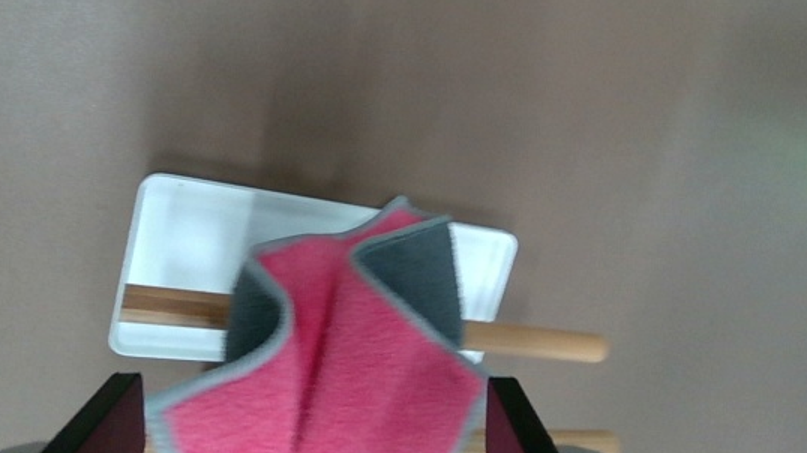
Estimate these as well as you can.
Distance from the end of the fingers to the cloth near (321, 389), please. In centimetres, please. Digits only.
5.7
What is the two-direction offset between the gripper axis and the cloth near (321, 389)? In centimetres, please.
left: 0.2; down: 2.5
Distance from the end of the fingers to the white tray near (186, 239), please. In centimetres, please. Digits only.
18.2
